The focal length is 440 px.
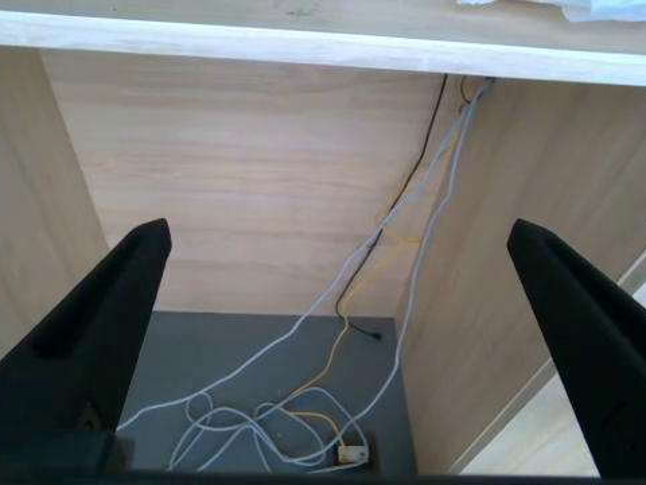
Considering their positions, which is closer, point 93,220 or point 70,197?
point 70,197

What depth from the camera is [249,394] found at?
1089mm

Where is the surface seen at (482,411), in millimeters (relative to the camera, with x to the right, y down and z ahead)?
(262, 278, 723)

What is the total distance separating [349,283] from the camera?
3.789 feet

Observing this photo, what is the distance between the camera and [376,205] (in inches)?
38.29

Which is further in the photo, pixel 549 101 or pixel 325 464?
pixel 325 464

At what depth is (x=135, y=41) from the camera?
0.770 feet

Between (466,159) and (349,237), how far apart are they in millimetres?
332

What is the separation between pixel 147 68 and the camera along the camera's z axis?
0.739 m

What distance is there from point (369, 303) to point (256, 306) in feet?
1.029

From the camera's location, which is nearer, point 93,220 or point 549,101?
point 549,101

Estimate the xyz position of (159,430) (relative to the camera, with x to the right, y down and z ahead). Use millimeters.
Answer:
(-388, 447, 1024)

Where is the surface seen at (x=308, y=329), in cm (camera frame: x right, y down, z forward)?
(-3.8, 24.2, 121.0)

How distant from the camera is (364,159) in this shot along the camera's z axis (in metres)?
0.889

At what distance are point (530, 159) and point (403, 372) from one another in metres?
0.705

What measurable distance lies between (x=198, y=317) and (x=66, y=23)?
1057mm

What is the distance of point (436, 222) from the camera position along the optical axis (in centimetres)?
94.9

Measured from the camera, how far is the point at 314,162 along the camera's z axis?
0.891 metres

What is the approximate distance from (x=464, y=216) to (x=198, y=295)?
2.378 ft

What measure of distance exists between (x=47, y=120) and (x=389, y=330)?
3.041 ft

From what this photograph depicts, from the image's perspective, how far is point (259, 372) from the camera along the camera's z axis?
3.694ft

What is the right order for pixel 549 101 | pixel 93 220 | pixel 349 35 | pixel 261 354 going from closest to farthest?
pixel 349 35 → pixel 549 101 → pixel 93 220 → pixel 261 354

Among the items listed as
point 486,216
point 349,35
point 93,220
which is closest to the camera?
point 349,35
